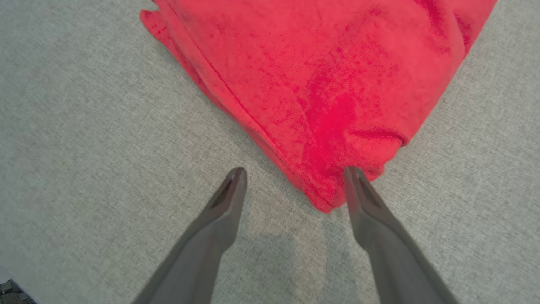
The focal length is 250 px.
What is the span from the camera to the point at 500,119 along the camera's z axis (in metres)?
0.14

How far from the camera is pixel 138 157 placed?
0.478ft

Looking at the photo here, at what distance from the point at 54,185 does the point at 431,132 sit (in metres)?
0.22

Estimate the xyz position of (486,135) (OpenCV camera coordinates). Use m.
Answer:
(0.125, -0.009, 0.135)

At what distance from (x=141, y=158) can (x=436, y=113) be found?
0.17 meters

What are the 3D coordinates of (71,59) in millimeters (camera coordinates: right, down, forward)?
(-128, -60, 164)

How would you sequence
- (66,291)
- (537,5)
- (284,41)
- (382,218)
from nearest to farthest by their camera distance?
1. (382,218)
2. (284,41)
3. (66,291)
4. (537,5)

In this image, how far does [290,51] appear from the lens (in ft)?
0.34

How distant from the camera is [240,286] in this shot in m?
0.13

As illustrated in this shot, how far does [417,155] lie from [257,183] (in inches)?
3.54

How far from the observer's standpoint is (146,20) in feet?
0.46

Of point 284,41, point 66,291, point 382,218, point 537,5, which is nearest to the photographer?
point 382,218

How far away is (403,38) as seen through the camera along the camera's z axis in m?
0.10

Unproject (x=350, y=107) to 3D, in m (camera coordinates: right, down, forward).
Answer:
(0.034, -0.019, 0.105)

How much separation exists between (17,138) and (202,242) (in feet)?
0.54

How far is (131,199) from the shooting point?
0.14m

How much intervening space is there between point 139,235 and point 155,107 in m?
0.07

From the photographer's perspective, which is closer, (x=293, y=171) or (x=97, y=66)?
(x=293, y=171)

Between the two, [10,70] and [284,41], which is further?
[10,70]

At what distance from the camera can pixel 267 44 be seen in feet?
0.34

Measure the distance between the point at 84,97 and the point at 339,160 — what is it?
0.513 ft

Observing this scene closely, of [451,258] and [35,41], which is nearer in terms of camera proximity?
[451,258]

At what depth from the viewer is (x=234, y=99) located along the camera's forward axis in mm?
106
